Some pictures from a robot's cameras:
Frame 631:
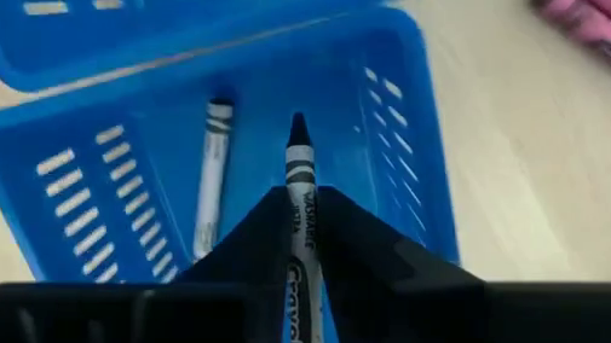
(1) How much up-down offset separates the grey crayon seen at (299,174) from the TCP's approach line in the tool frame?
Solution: 0.9 centimetres up
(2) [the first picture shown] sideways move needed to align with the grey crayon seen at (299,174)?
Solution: 0.2 centimetres left
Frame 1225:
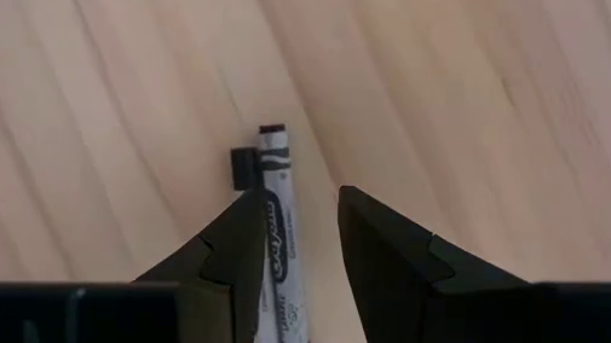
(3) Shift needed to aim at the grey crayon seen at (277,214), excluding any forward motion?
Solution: 0.7 centimetres left / 1.1 centimetres down
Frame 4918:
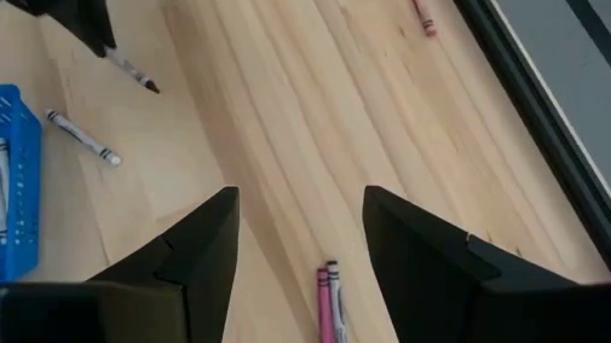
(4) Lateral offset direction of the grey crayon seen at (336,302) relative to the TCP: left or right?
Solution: right
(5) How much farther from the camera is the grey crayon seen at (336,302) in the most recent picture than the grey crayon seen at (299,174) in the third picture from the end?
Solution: 20.6 centimetres
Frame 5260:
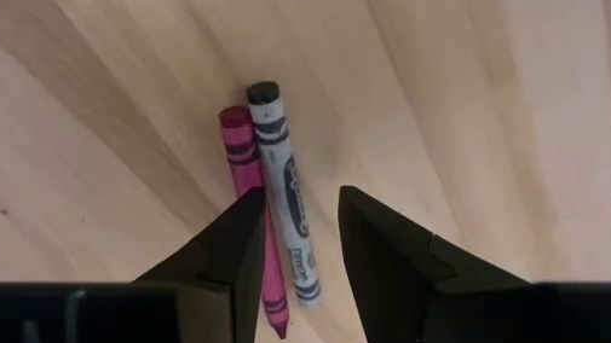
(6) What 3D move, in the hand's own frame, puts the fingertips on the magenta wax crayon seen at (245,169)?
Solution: 1.7 centimetres left / 0.9 centimetres up / 0.1 centimetres forward
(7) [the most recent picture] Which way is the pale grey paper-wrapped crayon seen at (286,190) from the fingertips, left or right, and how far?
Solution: 0.5 centimetres left
